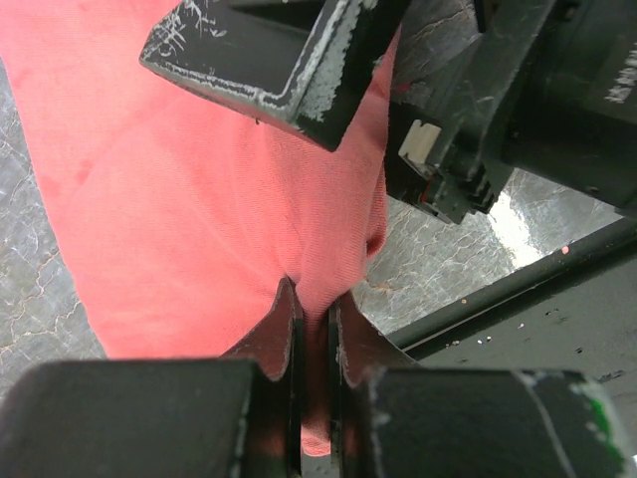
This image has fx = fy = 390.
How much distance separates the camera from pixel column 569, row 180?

10.3 centimeters.

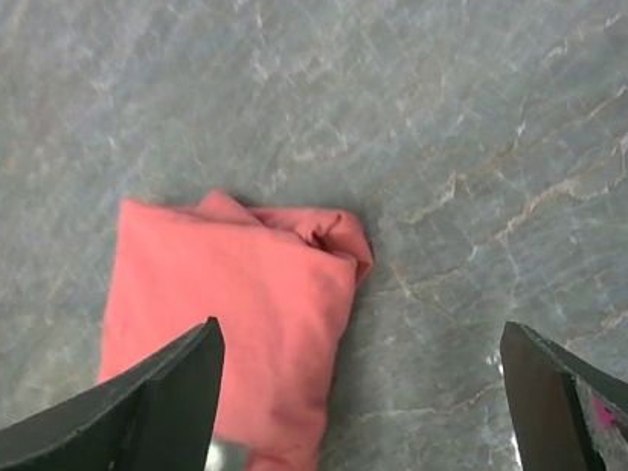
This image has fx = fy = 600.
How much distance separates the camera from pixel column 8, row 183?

68.6 centimeters.

